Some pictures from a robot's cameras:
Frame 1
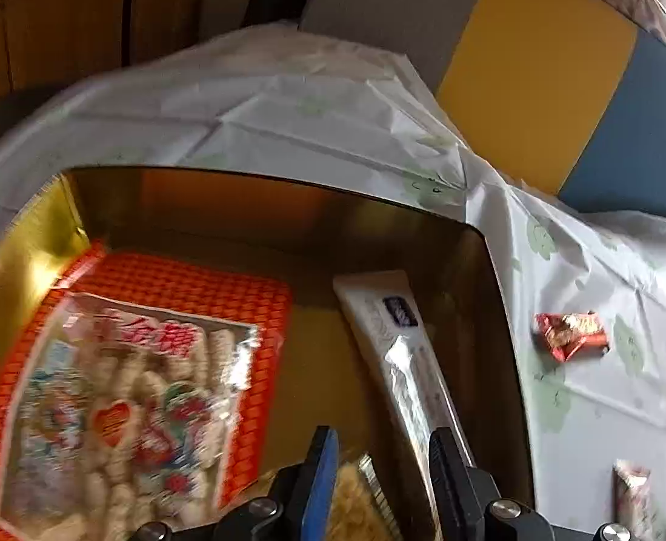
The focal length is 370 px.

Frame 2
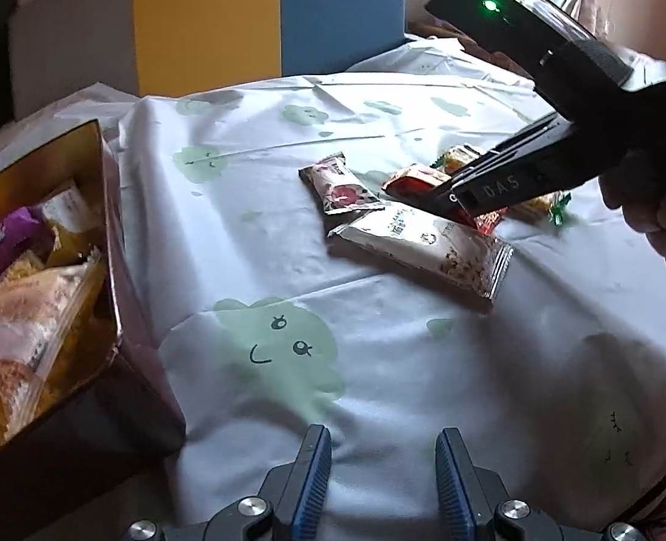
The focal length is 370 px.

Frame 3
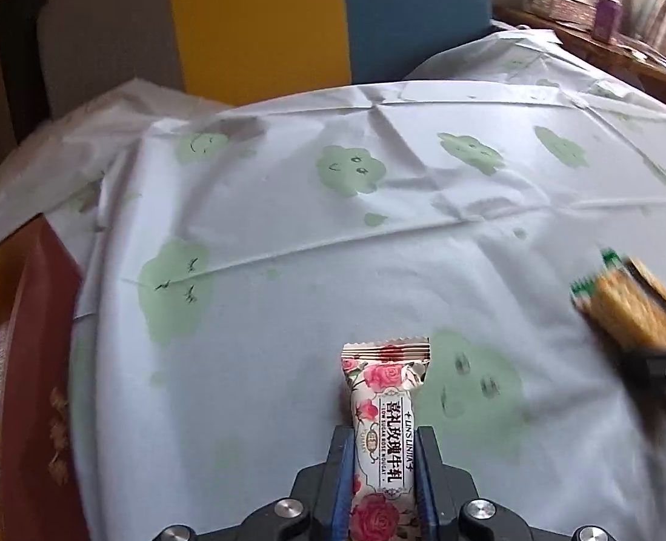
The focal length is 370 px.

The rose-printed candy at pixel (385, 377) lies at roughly 12 cm from the camera.
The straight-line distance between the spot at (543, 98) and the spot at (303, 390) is 40 cm.
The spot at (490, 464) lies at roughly 11 cm from the camera.
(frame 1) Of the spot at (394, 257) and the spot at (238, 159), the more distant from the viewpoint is the spot at (238, 159).
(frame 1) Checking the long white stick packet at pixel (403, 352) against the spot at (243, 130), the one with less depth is the long white stick packet at pixel (403, 352).
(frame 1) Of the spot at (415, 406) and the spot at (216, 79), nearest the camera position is the spot at (415, 406).
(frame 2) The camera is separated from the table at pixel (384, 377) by 14 cm.
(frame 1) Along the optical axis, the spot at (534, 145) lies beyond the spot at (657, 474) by 58 cm.
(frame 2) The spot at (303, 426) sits 12 cm from the camera.
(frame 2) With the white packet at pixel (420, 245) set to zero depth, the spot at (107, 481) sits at -8 cm.
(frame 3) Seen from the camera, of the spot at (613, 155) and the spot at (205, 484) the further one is the spot at (613, 155).
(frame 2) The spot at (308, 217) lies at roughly 21 cm from the camera.
